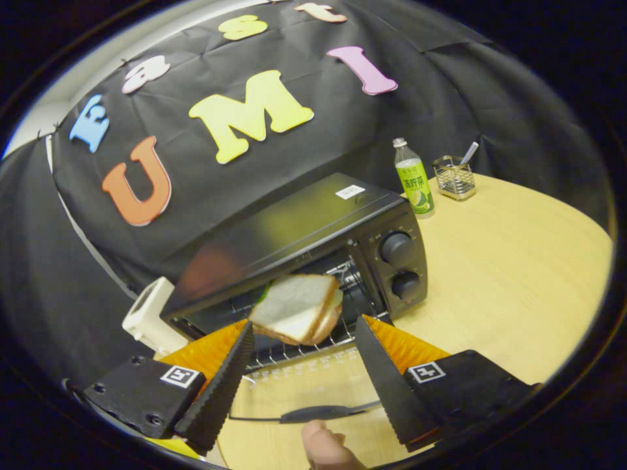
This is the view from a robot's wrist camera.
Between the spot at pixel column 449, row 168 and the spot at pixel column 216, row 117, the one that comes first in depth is the spot at pixel column 449, row 168.
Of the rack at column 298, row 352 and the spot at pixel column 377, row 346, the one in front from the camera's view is the spot at pixel column 377, row 346.
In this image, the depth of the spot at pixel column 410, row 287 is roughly 8.4 inches.
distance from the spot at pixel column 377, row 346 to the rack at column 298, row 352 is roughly 7.4 inches
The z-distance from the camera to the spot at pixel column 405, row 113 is 22.8 inches.
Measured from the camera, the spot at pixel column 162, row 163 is 20.6 inches away.
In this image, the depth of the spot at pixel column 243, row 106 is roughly 20.7 inches.
